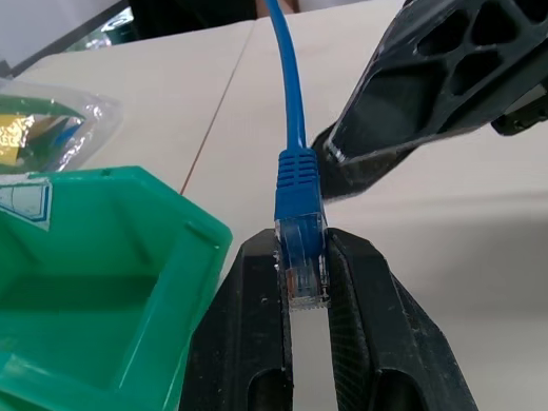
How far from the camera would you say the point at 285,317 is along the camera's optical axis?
0.065 metres

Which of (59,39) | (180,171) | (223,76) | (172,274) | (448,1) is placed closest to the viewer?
(448,1)

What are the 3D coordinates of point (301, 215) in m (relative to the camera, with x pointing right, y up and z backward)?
(0.006, -0.002, -0.093)

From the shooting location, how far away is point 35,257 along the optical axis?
25.2 centimetres

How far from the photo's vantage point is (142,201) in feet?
0.663

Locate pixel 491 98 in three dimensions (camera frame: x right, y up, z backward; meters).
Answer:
(0.044, 0.022, -0.085)

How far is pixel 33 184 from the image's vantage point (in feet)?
0.693

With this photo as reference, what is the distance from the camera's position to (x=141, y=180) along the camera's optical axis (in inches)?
7.67

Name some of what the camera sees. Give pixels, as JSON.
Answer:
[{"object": "cable", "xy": [288, 85]}]

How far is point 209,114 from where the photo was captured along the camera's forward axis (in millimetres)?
401

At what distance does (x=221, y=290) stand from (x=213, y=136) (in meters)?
0.305

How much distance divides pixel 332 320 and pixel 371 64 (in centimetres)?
5.3

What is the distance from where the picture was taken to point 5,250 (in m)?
0.247

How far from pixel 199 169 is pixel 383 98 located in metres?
0.253

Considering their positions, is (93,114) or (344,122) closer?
(344,122)

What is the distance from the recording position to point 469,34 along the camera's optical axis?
0.079 m

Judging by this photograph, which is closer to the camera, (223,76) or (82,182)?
(82,182)

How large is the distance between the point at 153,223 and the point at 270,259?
0.481ft
